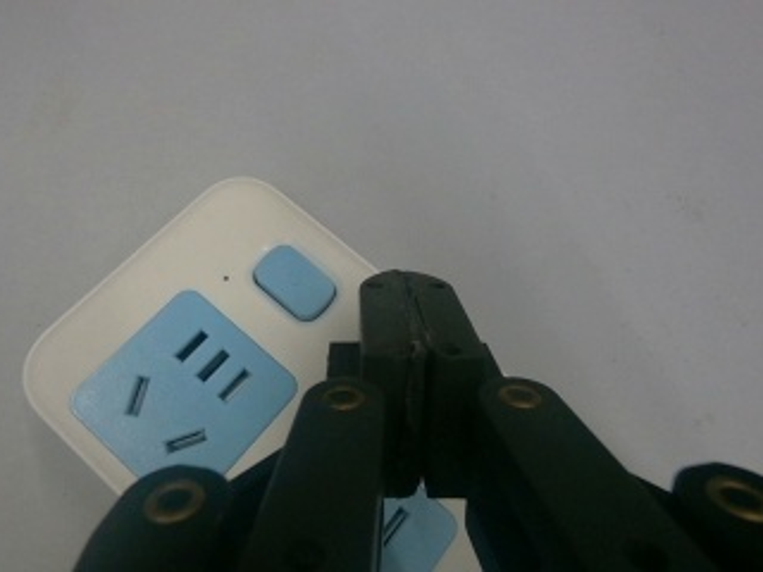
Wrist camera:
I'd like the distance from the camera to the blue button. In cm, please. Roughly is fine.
Depth: 11 cm.
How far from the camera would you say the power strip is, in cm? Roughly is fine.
Roughly 11 cm.
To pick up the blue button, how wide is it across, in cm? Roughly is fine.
I'd put it at 1 cm.
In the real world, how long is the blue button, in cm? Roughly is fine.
That's around 2 cm.
